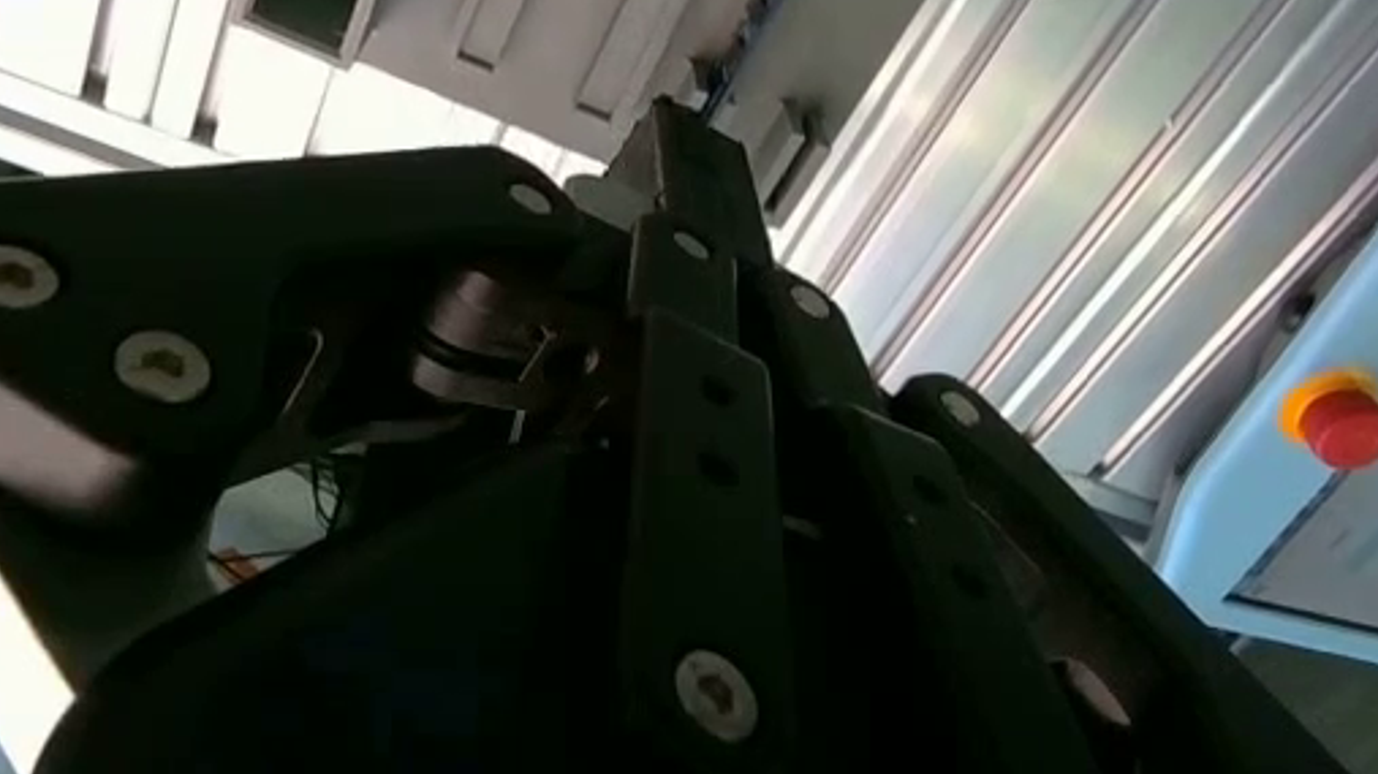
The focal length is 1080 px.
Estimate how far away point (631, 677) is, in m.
0.07
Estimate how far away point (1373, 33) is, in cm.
36.0
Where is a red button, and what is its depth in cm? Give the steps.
Position in the image: (1349, 427)
Opposite edges: (1331, 391), (1367, 464)
Size in pixels = √((1367 − 1331)² + (464 − 391)²) = 81 px
Real size ≈ 2.9 cm
Depth = focal length × real size / size in pixels = 1080 × 2.9 / 81 = 38.7 cm
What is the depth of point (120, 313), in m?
0.08
